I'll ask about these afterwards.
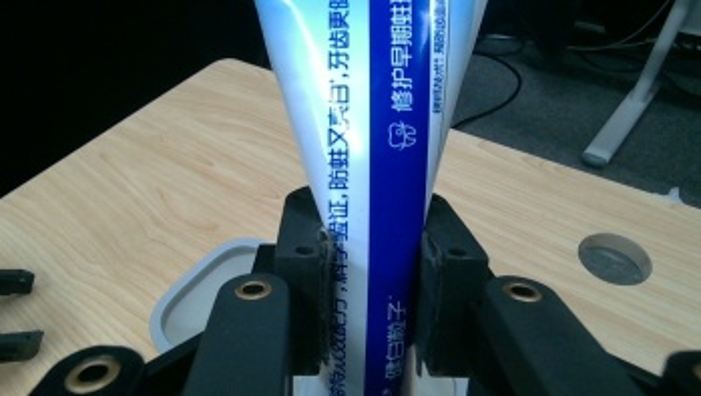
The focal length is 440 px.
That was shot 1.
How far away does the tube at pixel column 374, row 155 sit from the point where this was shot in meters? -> approx. 0.080 meters
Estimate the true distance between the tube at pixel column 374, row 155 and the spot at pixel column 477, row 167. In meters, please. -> approx. 0.363 meters
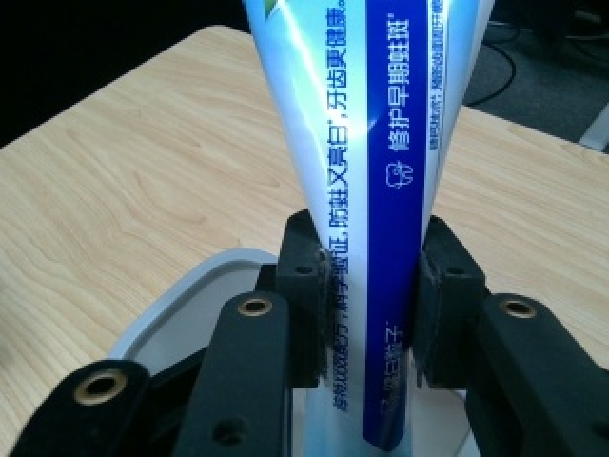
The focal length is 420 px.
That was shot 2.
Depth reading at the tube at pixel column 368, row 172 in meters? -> approx. 0.079 meters
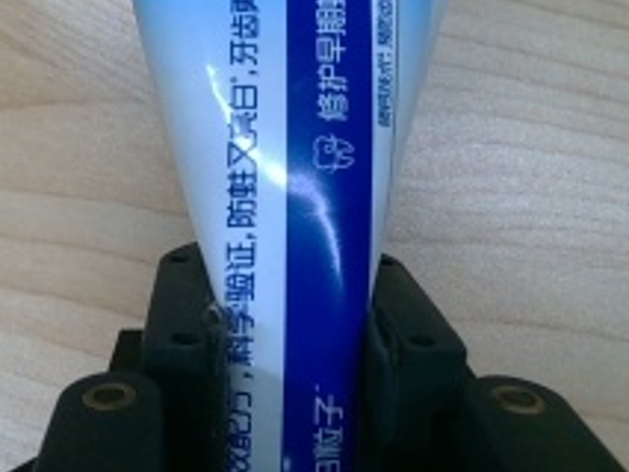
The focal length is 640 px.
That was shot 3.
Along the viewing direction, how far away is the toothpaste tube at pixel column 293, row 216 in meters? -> approx. 0.080 meters
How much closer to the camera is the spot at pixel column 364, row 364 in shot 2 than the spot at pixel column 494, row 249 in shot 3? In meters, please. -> 0.049 meters
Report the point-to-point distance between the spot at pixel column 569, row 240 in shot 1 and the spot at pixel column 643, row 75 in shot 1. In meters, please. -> approx. 1.374 meters
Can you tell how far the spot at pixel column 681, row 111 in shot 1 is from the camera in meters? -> approx. 1.465 meters
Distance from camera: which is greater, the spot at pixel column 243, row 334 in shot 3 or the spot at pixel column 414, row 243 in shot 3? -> the spot at pixel column 414, row 243 in shot 3
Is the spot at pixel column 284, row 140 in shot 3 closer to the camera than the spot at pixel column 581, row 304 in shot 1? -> yes
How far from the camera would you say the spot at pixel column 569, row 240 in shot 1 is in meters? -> approx. 0.358 meters
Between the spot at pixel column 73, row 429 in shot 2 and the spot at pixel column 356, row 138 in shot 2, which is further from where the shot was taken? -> the spot at pixel column 356, row 138 in shot 2
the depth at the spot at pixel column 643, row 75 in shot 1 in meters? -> approx. 1.430 meters
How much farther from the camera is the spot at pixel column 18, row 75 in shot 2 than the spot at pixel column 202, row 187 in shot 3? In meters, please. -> 0.605 meters
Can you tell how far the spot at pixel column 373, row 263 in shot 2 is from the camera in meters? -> approx. 0.083 meters
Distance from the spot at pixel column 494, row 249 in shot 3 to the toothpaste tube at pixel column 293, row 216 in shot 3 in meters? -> approx. 0.069 meters
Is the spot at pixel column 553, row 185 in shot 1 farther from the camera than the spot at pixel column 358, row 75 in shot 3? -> yes
